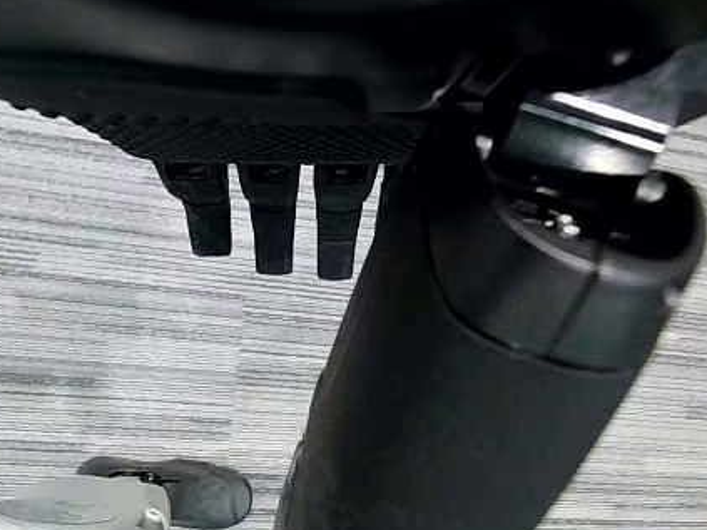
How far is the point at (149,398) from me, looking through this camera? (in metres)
0.568 metres, roughly.
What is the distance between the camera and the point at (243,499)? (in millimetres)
About 570 millimetres.
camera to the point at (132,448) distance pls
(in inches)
Approximately 21.9 inches.
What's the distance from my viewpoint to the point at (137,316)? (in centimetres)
57.4 centimetres.
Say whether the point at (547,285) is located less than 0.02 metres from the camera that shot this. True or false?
false
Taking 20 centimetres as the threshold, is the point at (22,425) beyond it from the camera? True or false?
true
